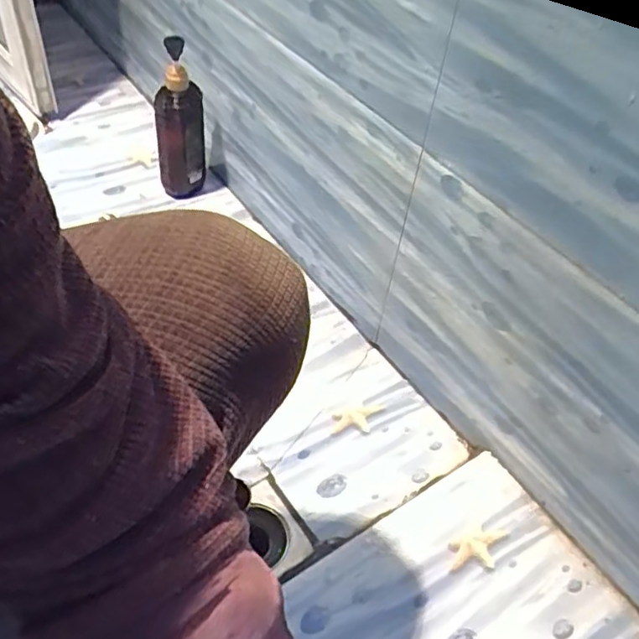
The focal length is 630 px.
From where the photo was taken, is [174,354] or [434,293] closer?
[174,354]

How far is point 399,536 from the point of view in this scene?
2.083ft

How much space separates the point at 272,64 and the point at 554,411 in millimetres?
525

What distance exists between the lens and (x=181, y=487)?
260mm

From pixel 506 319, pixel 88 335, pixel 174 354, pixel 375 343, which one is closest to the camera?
pixel 88 335

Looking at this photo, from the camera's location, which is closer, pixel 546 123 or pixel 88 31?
pixel 546 123

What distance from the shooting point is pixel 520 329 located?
59.7 cm

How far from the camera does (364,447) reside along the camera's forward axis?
2.370 feet

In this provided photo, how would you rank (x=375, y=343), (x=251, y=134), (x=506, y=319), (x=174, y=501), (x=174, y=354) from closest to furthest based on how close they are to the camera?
(x=174, y=501), (x=174, y=354), (x=506, y=319), (x=375, y=343), (x=251, y=134)

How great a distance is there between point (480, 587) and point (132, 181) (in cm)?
81.8

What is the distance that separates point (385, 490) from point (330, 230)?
0.33 m

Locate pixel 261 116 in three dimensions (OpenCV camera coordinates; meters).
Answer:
(-0.079, -0.275, 0.859)

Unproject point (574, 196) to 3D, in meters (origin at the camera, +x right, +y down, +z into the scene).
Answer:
(0.198, -0.095, 0.491)

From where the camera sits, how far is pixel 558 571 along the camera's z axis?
24.28 inches

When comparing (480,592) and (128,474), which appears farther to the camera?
(480,592)

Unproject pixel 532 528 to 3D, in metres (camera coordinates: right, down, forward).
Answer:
(0.217, 0.214, 0.647)

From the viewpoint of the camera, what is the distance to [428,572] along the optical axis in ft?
2.02

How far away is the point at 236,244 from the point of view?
1.063 feet

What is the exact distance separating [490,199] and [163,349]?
369mm

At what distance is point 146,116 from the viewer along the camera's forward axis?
3.857 ft

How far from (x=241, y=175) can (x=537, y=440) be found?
0.58 metres

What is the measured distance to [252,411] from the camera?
0.34m

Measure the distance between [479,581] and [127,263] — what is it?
19.01 inches
